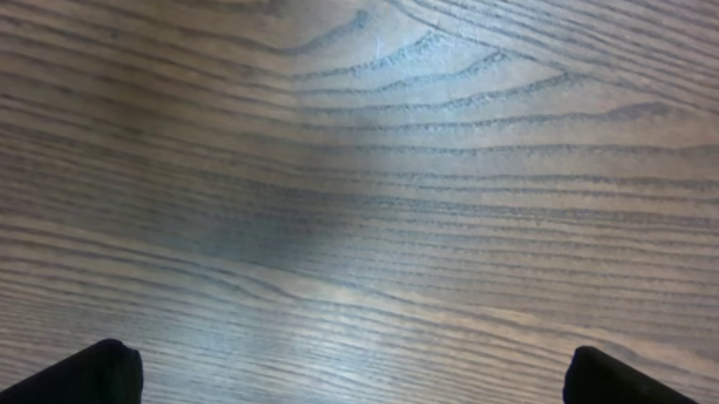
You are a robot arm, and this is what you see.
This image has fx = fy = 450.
Input: dist the surface at <594, 364> to the surface at <112, 209> (meters)?
Output: 0.193 meters
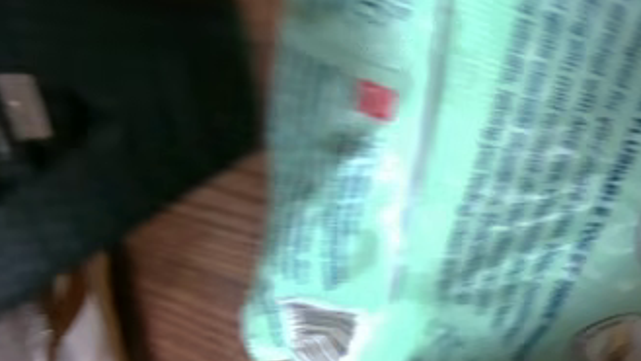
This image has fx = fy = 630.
Input: dist the surface at <595, 38> to the surface at <345, 342> (meters)?
Output: 0.064 meters
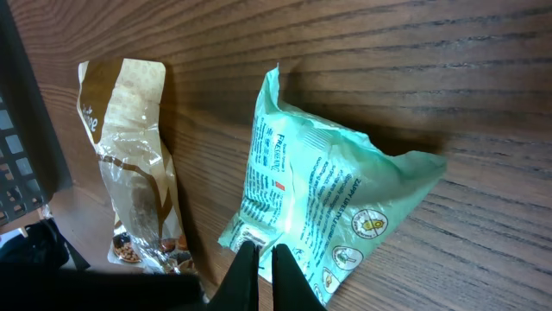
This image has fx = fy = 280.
Input: dist the surface at <352, 32> to the surface at <290, 155> (meters)?
Output: 0.055 meters
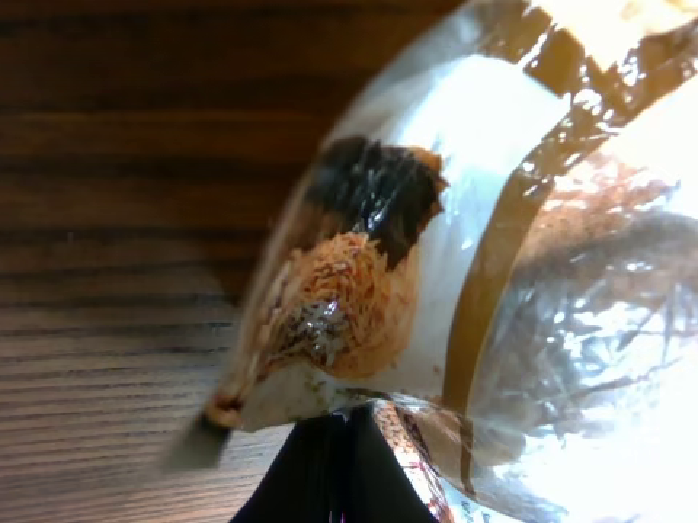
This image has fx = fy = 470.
Input: dist the surface at <544, 387> to the surface at <274, 246> (meters)?
Output: 0.056 meters
